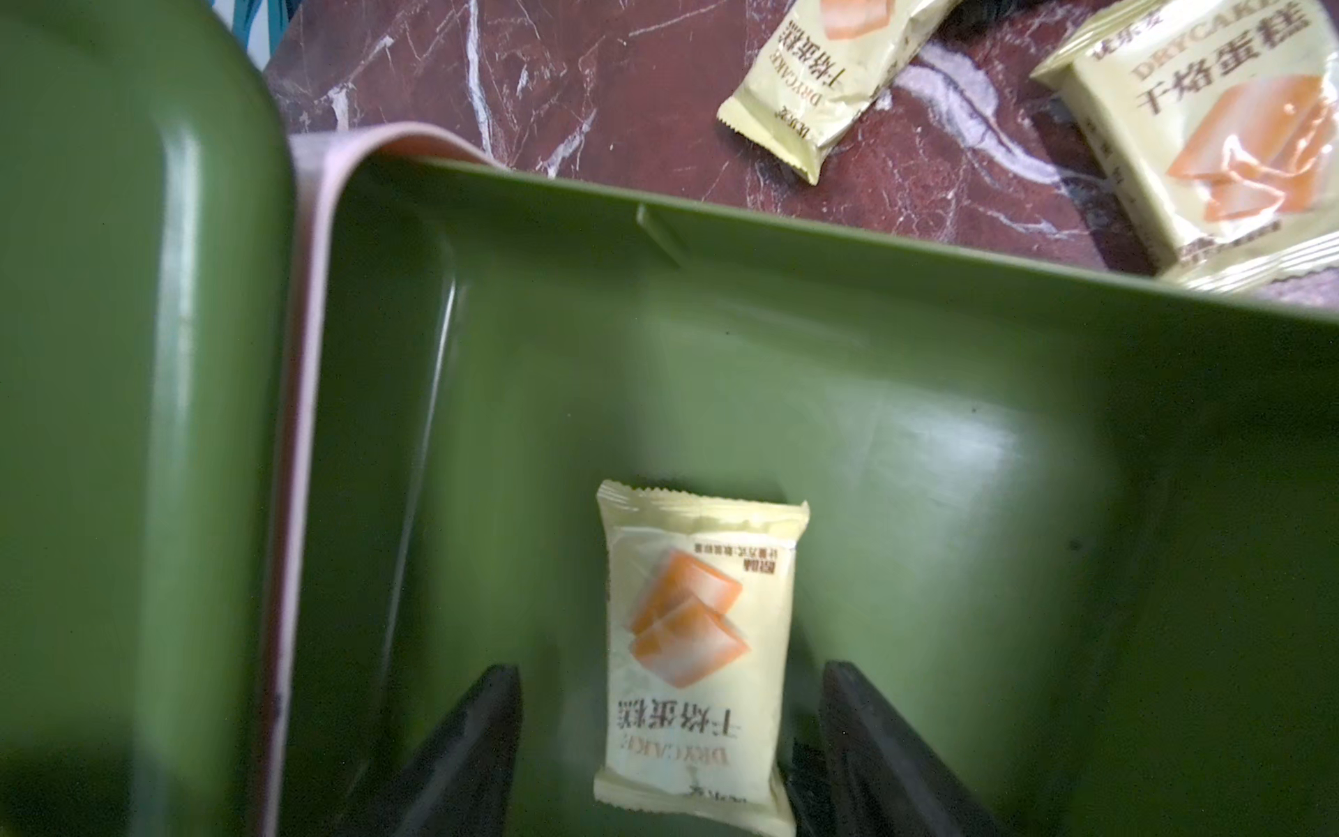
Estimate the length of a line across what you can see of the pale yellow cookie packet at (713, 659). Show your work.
Actual size ≈ 4.4 cm
Opposite edges: (608, 655), (784, 663)
Size in pixels = sqrt((784 - 608)^2 + (663 - 655)^2) = 176 px
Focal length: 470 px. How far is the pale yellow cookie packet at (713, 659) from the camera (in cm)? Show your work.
Distance from the camera = focal length * actual size / size in pixels = 470 * 4.4 / 176 = 11.8 cm
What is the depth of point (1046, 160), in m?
0.149
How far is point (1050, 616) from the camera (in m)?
0.109
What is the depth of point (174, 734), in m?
0.067
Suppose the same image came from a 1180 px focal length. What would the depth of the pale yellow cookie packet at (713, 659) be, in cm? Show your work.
Distance from the camera = focal length * actual size / size in pixels = 1180 * 4.4 / 176 = 29.5 cm
